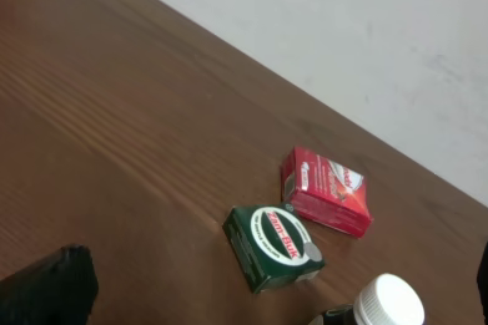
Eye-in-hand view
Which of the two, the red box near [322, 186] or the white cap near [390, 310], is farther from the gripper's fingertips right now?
red box
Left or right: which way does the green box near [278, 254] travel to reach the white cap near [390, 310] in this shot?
right
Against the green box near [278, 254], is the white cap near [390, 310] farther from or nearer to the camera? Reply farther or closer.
closer
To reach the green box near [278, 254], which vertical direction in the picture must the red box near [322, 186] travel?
down
